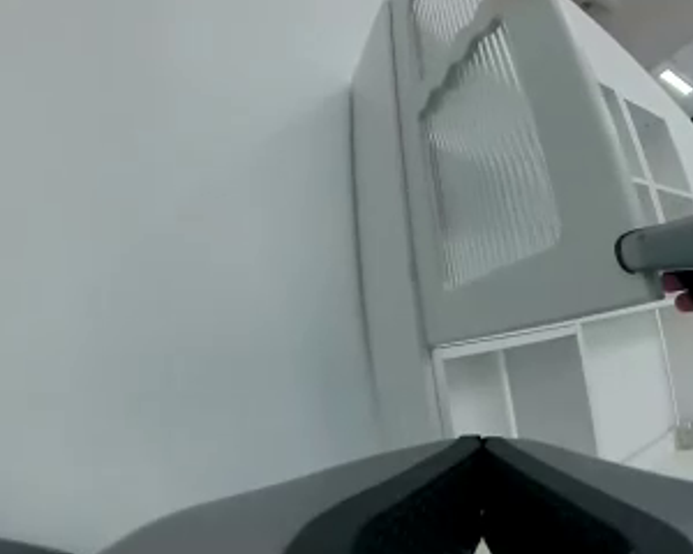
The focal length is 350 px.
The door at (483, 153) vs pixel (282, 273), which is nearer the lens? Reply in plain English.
Closer: the door at (483, 153)
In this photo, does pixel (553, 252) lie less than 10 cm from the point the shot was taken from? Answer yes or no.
No
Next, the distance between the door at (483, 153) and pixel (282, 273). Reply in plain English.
Close to 43 cm.
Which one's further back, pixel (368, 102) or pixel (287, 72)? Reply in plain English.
Pixel (287, 72), it's more distant.
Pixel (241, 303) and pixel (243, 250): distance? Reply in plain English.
It's about 9 cm.
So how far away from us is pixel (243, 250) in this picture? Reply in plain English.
Maybe 64 cm.
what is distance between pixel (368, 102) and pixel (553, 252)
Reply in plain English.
Somewhere around 52 cm.
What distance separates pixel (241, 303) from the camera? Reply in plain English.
Around 62 cm.
